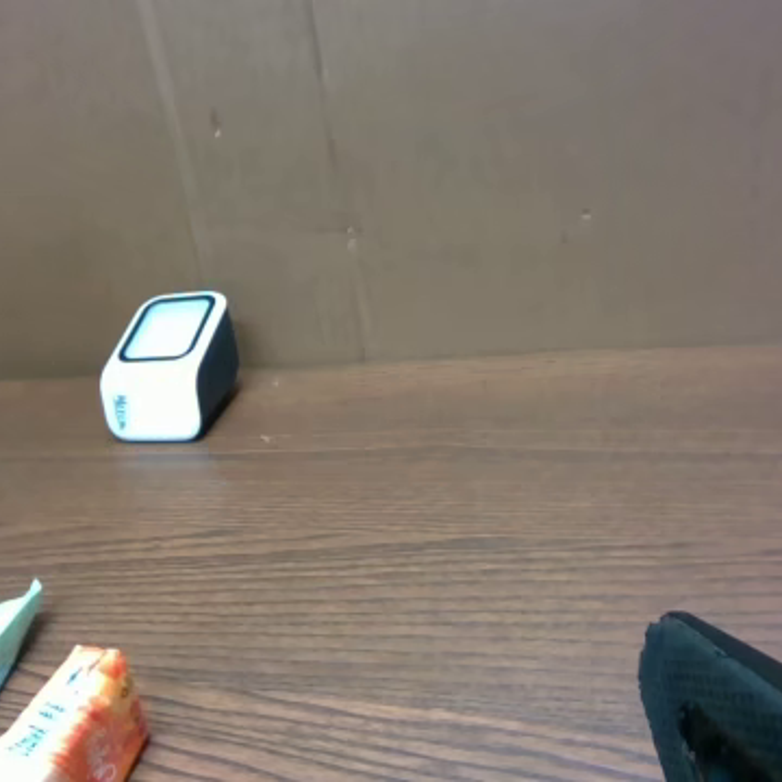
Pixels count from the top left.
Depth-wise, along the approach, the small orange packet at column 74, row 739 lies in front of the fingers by 4.5in.
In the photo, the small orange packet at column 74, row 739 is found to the left of the gripper.
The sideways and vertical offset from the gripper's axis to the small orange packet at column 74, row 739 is 3.5in to the left and 6.3in down.
